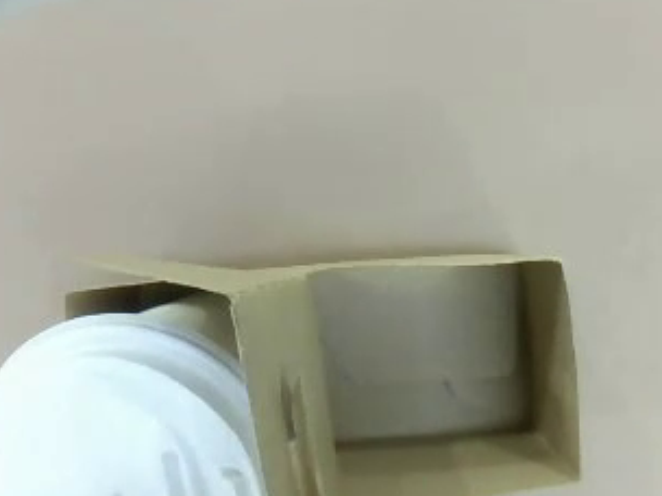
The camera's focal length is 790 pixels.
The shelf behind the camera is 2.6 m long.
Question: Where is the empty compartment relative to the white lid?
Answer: to its right

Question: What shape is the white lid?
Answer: round

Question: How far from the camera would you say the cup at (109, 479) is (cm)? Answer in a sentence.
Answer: The estimated depth of the cup at (109, 479) from the camera is 18.3 cm.

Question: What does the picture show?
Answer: A tan cardboard carrier sits on a plain pale surface, with a white-lidded cup in one compartment and the other compartment empty.

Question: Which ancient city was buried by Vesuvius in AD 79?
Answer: Pompeii

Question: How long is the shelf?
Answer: 2.6 m

